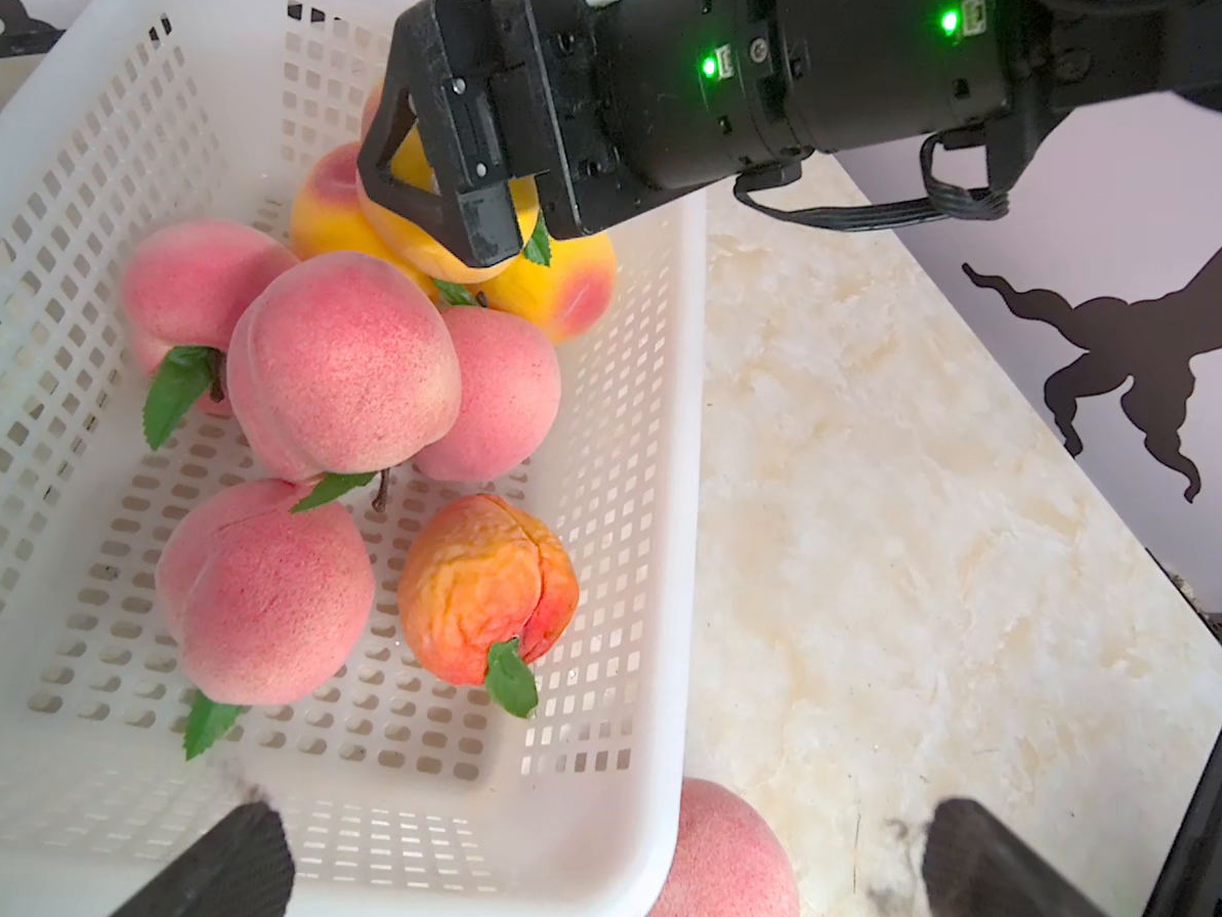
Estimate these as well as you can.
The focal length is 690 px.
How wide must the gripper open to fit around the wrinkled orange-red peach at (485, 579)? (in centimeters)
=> 6.9 cm
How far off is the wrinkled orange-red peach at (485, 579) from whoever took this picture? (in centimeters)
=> 25.8 cm
